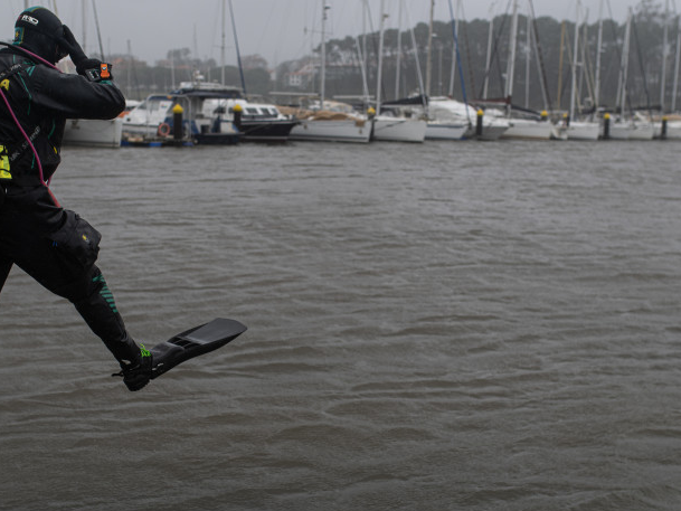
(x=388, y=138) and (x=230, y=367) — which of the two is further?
(x=388, y=138)

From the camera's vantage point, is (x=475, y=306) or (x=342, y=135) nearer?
(x=475, y=306)

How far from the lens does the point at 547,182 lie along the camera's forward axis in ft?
67.9

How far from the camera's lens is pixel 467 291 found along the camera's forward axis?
7.68 meters

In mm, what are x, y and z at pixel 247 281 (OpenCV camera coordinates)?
(-845, 233, 7883)

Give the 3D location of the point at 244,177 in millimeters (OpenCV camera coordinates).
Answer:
(-2250, -1831, 20228)

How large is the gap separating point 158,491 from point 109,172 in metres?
17.9

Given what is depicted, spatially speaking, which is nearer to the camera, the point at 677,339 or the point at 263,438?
the point at 263,438

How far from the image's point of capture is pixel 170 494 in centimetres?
362

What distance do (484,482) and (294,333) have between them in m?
2.51

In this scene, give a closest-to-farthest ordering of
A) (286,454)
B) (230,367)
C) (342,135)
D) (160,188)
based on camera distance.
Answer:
(286,454) < (230,367) < (160,188) < (342,135)

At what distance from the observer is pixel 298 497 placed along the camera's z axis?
365 cm

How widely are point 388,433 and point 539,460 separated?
731mm

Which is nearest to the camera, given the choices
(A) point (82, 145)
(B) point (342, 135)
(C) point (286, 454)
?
(C) point (286, 454)

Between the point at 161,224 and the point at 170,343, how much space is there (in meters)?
8.07

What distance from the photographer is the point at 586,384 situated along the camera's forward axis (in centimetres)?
520

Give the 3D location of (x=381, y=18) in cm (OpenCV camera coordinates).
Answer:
(222, -1282, 4708)

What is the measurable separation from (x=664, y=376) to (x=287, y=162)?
67.7 feet

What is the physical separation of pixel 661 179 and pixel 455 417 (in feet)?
64.7

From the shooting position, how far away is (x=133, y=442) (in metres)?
4.12

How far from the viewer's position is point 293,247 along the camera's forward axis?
9.91 m

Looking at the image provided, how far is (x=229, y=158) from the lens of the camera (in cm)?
2733

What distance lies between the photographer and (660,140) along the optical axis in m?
56.6
